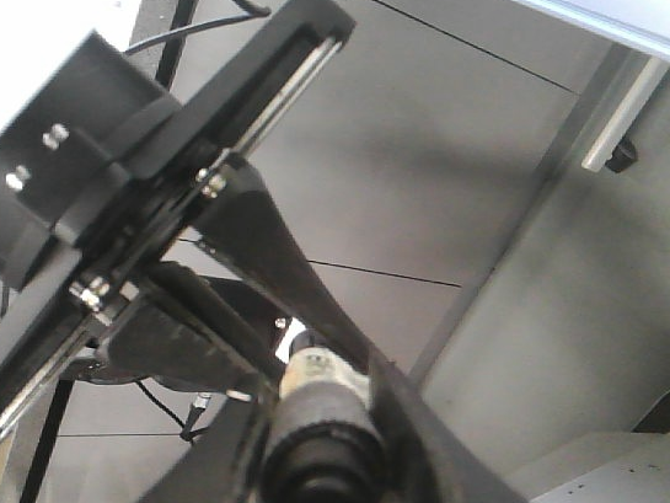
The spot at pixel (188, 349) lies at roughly 0.164m from the camera.
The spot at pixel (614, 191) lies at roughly 1.111m from the camera.
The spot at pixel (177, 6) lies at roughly 0.695m from the camera.
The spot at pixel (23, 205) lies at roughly 0.133m from the camera.
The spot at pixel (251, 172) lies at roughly 0.160m from the camera.
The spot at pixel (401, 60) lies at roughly 0.861m from the camera.
